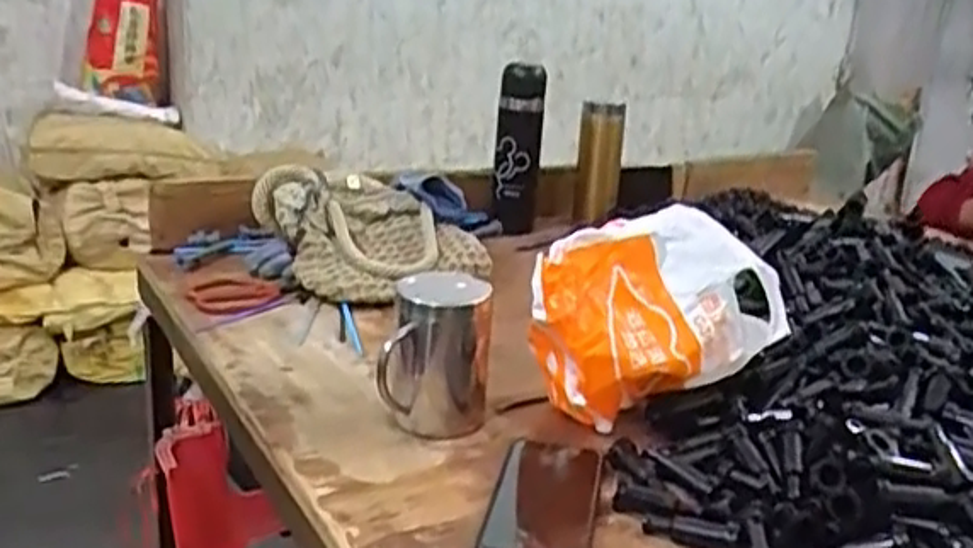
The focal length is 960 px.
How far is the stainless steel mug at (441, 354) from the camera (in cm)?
79.4
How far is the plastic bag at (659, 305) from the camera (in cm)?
80.9
